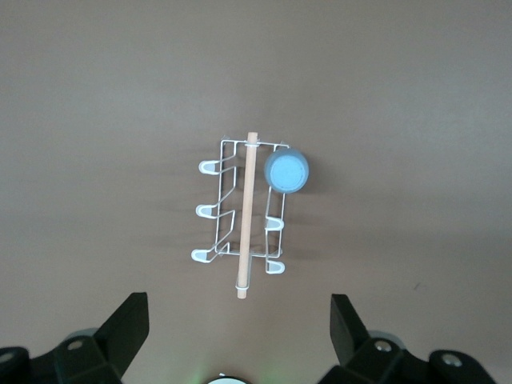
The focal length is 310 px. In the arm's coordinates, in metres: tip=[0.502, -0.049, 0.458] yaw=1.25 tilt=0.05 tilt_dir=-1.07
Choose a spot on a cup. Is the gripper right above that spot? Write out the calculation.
Cup: pixel (286, 171)
Where the gripper would land: (261, 198)
Gap right in the picture ≈ 0.041 m
Gap up in the picture ≈ 0.060 m
Picture right, in the arm's axes = (cos(yaw), sin(yaw)) = (cos(1.25), sin(1.25)) = (0.315, 0.949)
Picture up, in the arm's axes = (-sin(yaw), cos(yaw)) = (-0.949, 0.315)
Move = gap right · picture right + gap up · picture up = 0.041 · (0.315, 0.949) + 0.060 · (-0.949, 0.315) = (-0.044, 0.058) m
New position = tip + move = (0.502, -0.049) + (-0.044, 0.058) = (0.458, 0.009) m
Distance to move = √((-0.044)² + 0.058²) = 0.073 m
Lined up (within 0.02 m)? 0.073 ≥ 0.02, so no
